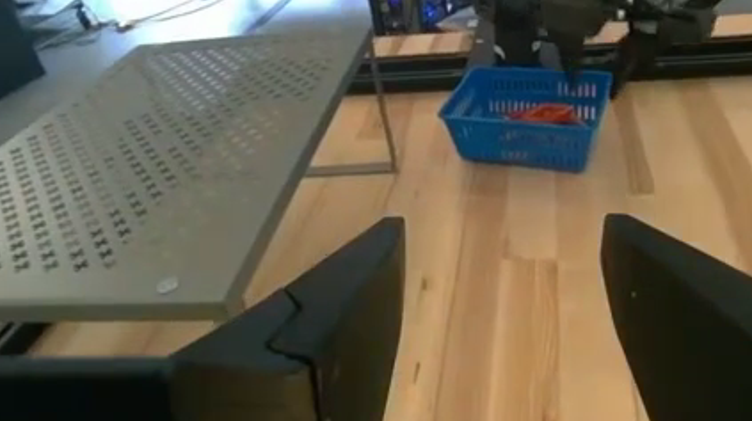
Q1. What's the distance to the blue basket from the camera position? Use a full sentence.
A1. The blue basket lies at roughly 64.1cm from the camera.

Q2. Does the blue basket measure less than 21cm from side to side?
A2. yes

